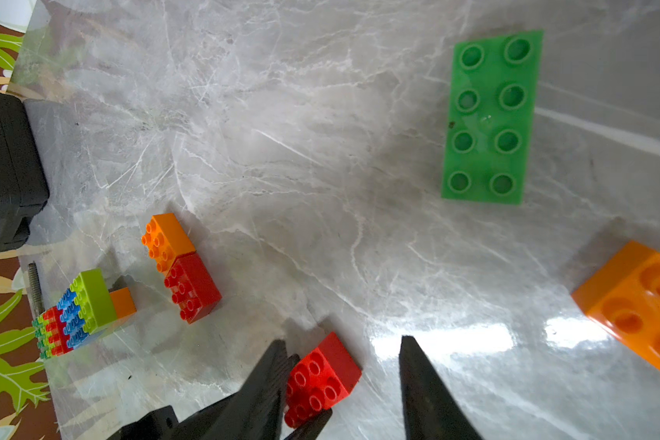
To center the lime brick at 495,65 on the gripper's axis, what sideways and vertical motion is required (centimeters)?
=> Right: 6.4 centimetres / up: 8.8 centimetres
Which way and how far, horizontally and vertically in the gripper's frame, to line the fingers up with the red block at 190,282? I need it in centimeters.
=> Left: 12.9 centimetres / down: 7.2 centimetres
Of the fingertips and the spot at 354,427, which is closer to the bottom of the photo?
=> The spot at 354,427
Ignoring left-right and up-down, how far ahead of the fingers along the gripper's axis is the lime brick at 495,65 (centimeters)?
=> 5.7 centimetres
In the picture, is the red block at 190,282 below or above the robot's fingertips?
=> Above
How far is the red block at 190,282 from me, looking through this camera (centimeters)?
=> 23.1 centimetres
